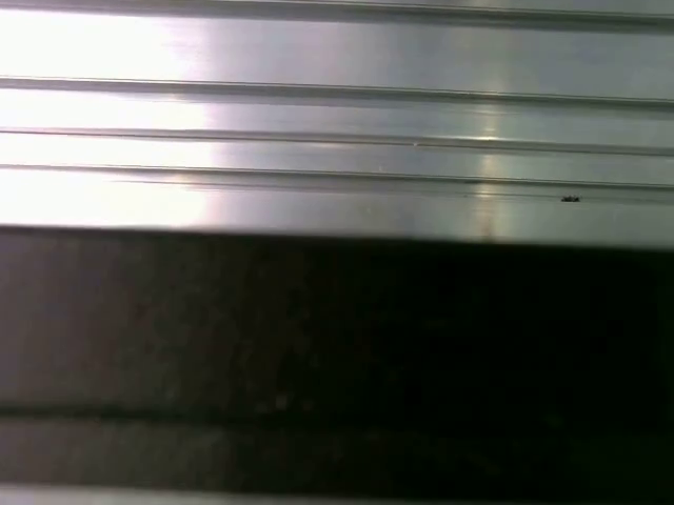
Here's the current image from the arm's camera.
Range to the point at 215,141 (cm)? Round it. 20cm
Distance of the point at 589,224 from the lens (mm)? 197mm
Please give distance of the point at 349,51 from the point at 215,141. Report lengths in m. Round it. 0.08m
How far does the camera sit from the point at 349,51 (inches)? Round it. 8in
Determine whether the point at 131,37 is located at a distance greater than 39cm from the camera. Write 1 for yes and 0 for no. 0
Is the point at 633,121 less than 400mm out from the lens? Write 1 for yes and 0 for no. 1
